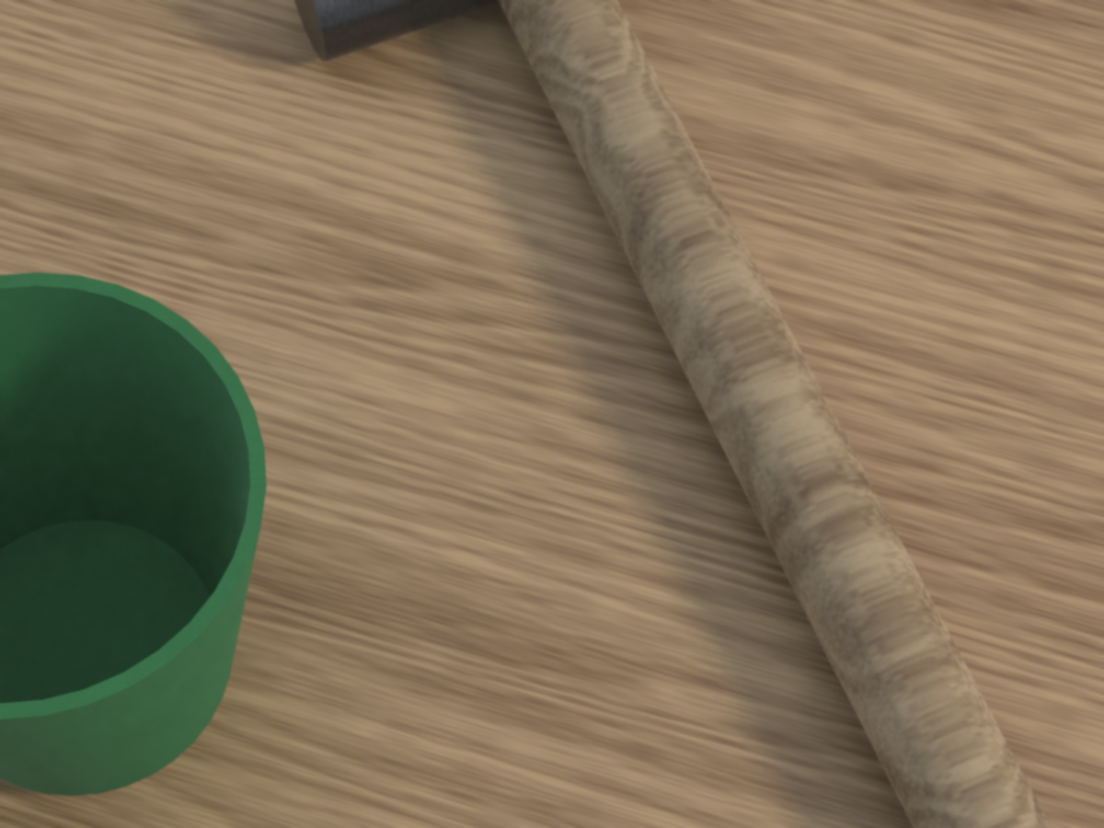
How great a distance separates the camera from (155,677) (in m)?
0.48

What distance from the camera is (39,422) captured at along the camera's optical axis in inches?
21.64

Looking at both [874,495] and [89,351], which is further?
[874,495]

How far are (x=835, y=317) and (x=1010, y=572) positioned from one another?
71 millimetres

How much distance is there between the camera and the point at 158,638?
1.860 feet

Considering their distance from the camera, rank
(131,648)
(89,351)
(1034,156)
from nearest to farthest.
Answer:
(89,351)
(131,648)
(1034,156)

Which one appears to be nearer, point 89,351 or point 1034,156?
point 89,351

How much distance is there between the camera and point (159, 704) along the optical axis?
0.51 meters

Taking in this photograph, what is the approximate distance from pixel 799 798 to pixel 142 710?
5.56 inches

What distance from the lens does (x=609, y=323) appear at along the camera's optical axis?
0.61 metres

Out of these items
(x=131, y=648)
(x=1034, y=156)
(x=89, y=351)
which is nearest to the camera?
(x=89, y=351)

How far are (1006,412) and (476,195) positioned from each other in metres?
0.13

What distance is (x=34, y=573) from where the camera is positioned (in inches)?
22.57

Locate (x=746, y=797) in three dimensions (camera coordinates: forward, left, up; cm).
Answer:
(55.8, -4.0, -7.9)

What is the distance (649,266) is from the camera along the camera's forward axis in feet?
1.94

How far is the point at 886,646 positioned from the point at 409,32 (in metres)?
0.19

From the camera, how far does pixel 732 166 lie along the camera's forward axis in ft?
2.05

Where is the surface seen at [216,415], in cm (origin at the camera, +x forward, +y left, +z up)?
(51.8, 6.4, 0.0)

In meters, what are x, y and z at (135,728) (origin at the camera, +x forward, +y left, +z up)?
(0.511, 0.079, -0.060)

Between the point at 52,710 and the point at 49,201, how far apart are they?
177 millimetres

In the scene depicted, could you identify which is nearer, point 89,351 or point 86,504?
point 89,351

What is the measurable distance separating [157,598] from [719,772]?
0.407 feet

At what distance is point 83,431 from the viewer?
55.3cm
